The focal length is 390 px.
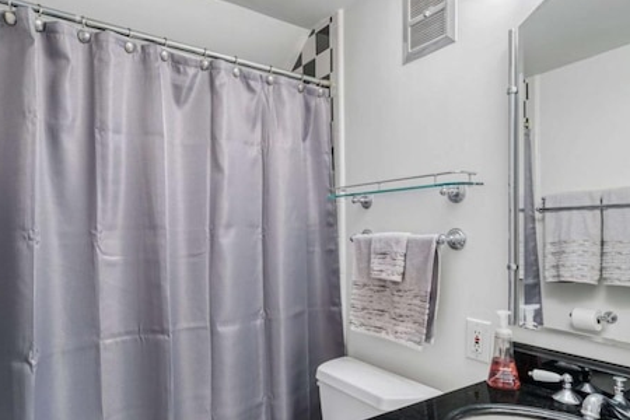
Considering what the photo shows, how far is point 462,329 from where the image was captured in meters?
1.23

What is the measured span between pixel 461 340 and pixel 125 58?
4.77 ft

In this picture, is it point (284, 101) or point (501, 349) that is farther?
point (284, 101)

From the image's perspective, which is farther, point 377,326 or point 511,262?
point 377,326

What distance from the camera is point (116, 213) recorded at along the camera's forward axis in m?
1.26

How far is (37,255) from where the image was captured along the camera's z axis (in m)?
1.11

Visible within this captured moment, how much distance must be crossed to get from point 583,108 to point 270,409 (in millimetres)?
1451

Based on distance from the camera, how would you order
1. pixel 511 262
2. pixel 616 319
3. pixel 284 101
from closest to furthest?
pixel 616 319
pixel 511 262
pixel 284 101

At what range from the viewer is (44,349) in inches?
43.7

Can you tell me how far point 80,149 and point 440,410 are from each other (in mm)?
1298

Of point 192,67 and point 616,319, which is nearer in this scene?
point 616,319

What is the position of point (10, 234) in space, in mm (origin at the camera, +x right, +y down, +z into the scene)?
(-899, 74, 1092)

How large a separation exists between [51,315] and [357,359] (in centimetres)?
114

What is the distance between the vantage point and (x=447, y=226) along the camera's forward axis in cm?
130

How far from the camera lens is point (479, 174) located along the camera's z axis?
48.3 inches

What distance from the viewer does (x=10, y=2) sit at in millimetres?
1149

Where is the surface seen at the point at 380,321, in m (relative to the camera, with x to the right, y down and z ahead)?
(0.23, 0.41, 1.39)

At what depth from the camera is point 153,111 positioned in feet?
4.45

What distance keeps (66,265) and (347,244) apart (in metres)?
1.08

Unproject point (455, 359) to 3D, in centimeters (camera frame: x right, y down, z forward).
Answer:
(45, 48, 123)

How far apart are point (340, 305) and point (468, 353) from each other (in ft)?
2.09

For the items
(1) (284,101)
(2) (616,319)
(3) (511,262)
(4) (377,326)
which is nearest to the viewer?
(2) (616,319)

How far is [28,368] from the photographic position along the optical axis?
1.05m
